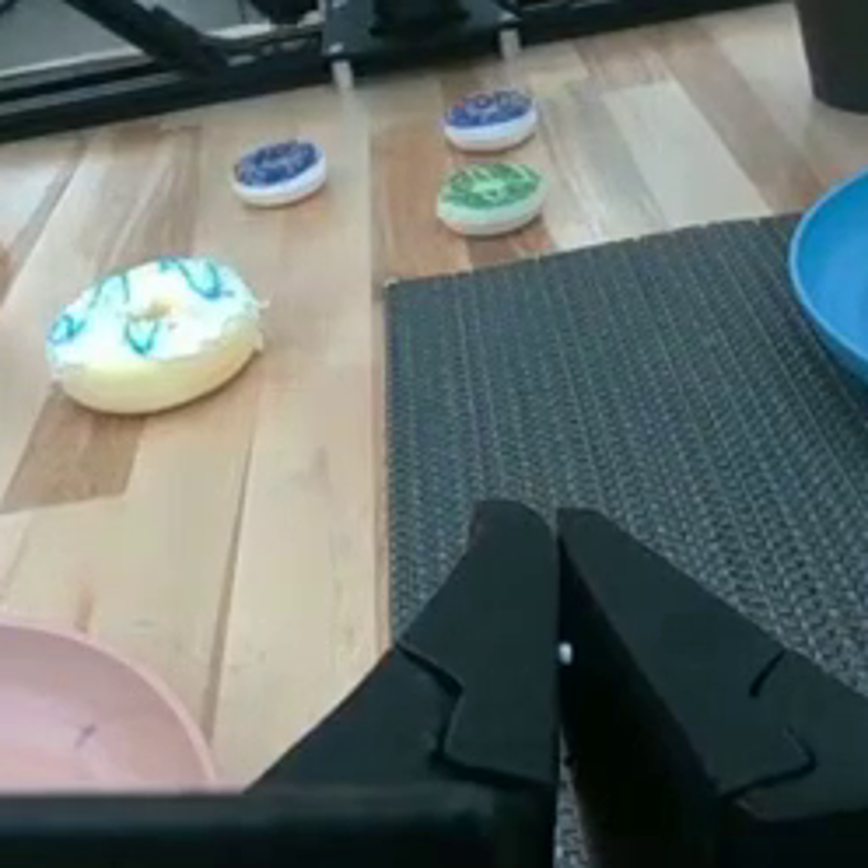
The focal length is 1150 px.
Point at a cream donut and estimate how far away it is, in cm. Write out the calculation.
Position in the image: (152, 334)
Edge pixels: (54, 367), (258, 304)
Size in pixels = sqrt((258 - 54)^2 + (367 - 304)^2) = 214 px
Actual size ≈ 7.9 cm
Distance = focal length * actual size / size in pixels = 1150 * 7.9 / 214 = 42.5 cm
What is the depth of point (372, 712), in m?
0.068
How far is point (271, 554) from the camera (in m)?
0.355
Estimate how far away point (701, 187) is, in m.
0.527
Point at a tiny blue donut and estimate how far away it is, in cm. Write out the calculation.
Position in the image: (285, 169)
Edge pixels: (236, 173), (323, 173)
Size in pixels = 323 - 236 = 87 px
Actual size ≈ 4.7 cm
Distance = focal length * actual size / size in pixels = 1150 * 4.7 / 87 = 62.1 cm
